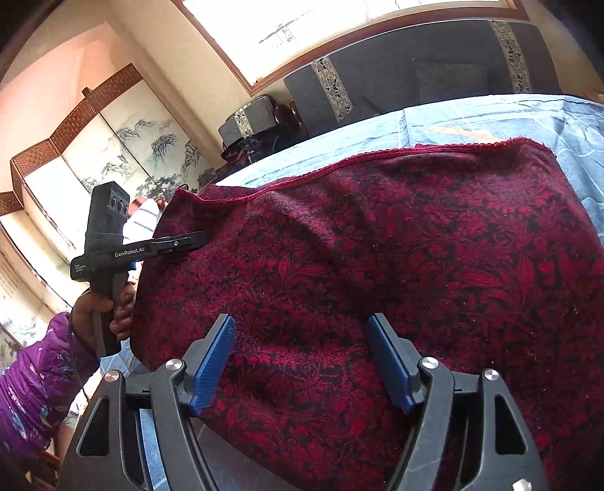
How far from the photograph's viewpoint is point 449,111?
0.291 m

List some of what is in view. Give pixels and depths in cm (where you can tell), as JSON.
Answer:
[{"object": "cloth", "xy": [378, 234], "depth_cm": 13.1}, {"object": "painted folding screen", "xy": [113, 150]}]

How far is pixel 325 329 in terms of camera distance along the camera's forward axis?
5.01 inches

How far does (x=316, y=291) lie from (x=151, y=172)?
6.873 feet

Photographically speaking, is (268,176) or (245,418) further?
(268,176)

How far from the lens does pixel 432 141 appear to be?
251 millimetres

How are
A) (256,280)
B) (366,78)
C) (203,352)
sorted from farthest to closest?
1. (366,78)
2. (256,280)
3. (203,352)

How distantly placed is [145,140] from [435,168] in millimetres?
2180

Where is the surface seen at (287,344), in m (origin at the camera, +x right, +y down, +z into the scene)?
(-0.009, 0.053, 0.134)

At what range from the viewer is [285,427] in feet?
0.314

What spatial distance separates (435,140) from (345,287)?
26.6 cm

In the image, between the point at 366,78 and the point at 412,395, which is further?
the point at 366,78

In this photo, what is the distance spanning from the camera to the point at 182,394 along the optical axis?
6.2cm

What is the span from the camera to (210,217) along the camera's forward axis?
254mm

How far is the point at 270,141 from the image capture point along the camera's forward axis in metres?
1.022

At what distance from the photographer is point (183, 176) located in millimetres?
1802

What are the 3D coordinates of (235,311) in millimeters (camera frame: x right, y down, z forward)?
(-49, 41, 167)

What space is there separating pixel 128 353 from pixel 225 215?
31.5 centimetres
